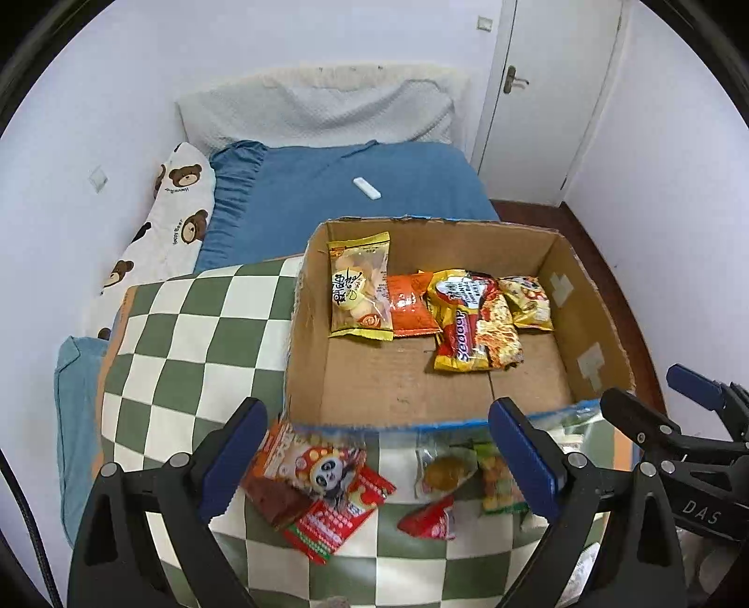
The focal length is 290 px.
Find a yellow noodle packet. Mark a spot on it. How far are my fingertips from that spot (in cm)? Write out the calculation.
Where the fingertips would meet: at (375, 391), depth: about 13.1 cm
Yellow noodle packet: at (357, 262), depth: about 33.2 cm
Forward = object depth - fingertip depth = 33.2 - 13.1 = 20.1 cm
Right of the fingertips: about -2.1 cm
Down from the fingertips: about -9.8 cm
Straight-line distance = sqrt(forward^2 + right^2 + down^2) = sqrt(20.1^2 + (-2.1)^2 + (-9.8)^2) = 22.5 cm
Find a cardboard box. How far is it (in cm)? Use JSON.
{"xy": [347, 380], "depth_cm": 32.3}
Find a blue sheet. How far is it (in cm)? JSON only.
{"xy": [274, 195], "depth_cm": 106.1}
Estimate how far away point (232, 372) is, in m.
0.33
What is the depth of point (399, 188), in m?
1.10
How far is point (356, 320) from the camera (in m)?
0.32
